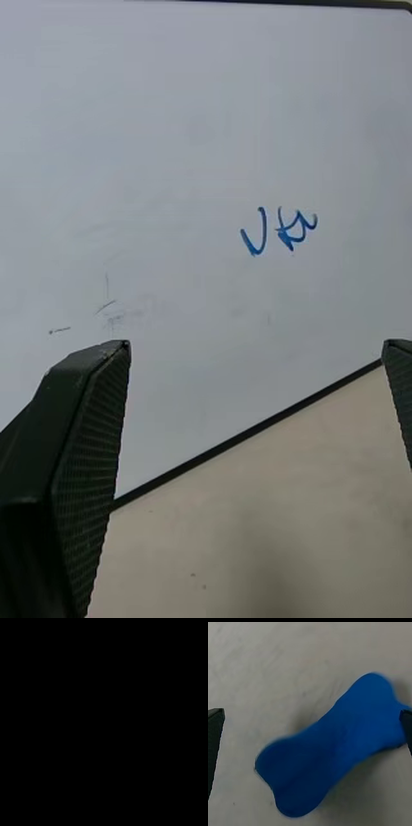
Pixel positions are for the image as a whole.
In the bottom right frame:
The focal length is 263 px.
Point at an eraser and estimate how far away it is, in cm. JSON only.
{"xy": [335, 742], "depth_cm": 12.2}
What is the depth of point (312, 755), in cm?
12.2
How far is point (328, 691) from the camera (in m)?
0.141
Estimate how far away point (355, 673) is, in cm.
14.1
